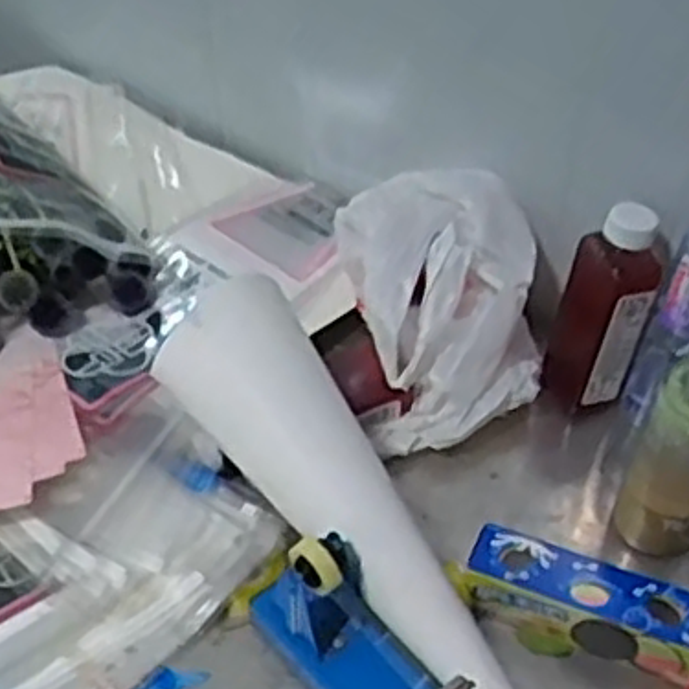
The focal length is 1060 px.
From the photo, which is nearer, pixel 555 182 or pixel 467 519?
pixel 467 519

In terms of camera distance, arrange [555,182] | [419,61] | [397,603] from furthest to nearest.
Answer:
[555,182] → [419,61] → [397,603]

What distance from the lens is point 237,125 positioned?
1.279m

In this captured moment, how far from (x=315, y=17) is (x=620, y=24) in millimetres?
368

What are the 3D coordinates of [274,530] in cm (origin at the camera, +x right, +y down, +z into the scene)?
(-5.5, 14.7, 83.6)

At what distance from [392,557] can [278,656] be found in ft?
0.388

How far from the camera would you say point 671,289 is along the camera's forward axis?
869 millimetres

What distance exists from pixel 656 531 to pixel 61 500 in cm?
48.3

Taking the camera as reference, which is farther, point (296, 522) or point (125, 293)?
point (125, 293)

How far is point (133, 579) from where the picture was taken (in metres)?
0.817

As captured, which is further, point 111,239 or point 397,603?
point 111,239

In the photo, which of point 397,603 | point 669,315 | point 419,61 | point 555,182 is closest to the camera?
point 397,603

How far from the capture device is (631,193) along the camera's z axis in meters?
1.067

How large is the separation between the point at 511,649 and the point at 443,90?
1.669 ft

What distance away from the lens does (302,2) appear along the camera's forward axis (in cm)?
110.4

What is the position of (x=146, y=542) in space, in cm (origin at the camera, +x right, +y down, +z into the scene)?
(-15.8, 15.8, 84.0)

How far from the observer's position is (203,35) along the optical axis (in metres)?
1.283

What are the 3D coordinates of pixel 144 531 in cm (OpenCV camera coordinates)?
(-16.1, 15.0, 84.5)

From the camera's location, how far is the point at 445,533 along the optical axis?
90.6 centimetres

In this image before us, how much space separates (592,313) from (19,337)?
0.537 m

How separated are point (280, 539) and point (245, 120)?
1.972ft

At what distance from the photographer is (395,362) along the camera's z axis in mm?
920

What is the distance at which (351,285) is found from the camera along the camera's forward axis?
1.007m
